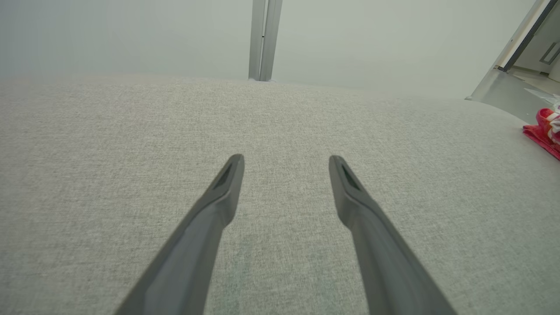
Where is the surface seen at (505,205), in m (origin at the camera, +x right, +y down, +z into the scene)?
(0.228, 0.055, 0.204)

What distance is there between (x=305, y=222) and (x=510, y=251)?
0.18m

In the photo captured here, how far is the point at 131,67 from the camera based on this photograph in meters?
0.57

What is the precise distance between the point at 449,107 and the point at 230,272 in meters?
0.48

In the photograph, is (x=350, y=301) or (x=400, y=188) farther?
(x=400, y=188)

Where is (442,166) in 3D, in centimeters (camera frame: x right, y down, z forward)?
(18.3, 1.8, 23.4)

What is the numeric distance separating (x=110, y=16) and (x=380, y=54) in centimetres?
78.7

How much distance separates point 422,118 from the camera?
0.33 meters

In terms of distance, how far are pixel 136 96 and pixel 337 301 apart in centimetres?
28.7

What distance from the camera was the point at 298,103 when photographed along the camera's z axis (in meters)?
0.30

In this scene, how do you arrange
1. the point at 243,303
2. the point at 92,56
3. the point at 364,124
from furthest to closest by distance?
the point at 92,56 > the point at 364,124 > the point at 243,303

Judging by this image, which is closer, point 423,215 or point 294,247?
point 294,247

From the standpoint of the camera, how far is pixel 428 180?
211 millimetres

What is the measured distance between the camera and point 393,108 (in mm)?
345

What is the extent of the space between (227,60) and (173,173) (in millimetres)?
536

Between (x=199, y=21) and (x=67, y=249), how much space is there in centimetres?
58.2

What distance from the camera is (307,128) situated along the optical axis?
0.25 metres

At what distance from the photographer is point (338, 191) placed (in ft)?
0.29

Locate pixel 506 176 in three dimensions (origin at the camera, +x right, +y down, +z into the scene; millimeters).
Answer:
(273, 31, 244)

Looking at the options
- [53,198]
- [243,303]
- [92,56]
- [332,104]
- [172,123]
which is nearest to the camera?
[243,303]

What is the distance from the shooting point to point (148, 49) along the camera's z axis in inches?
21.82

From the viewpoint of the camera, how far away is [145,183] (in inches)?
6.27

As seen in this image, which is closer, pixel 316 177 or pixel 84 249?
pixel 84 249
